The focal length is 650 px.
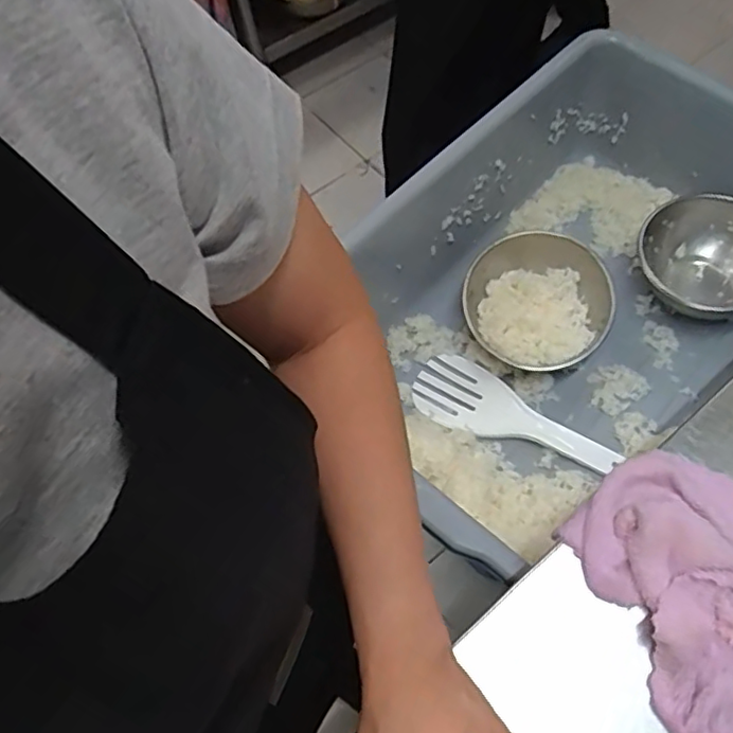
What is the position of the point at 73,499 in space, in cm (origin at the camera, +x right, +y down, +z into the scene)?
(-7.8, 3.7, 18.6)

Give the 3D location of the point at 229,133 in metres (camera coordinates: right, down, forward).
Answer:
(-0.046, -0.080, 0.238)

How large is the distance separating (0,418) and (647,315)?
768 mm

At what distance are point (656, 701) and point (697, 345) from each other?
1.676ft

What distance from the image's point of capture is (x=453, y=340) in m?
0.780

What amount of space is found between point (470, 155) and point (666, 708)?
578mm

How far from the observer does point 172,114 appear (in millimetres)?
213

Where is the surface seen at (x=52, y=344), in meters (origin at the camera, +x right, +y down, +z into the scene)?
(-0.079, -0.005, 0.177)

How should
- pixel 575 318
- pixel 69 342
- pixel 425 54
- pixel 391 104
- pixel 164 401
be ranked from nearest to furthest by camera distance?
pixel 69 342 < pixel 164 401 < pixel 575 318 < pixel 425 54 < pixel 391 104

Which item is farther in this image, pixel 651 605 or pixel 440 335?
pixel 440 335

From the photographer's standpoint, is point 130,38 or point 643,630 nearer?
point 130,38

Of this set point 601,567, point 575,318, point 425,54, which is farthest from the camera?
point 425,54

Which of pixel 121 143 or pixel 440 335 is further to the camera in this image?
pixel 440 335

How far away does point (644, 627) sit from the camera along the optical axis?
14.74 inches

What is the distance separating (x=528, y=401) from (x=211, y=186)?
56.9cm

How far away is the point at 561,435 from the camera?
2.302ft

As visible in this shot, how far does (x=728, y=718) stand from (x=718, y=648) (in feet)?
0.122

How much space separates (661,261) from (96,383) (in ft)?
2.581

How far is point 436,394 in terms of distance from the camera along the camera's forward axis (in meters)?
0.749

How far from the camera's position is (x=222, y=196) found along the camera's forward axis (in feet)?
0.804

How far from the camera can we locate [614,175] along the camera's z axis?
0.862 m

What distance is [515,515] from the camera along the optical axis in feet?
2.116

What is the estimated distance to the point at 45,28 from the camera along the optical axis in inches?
6.96
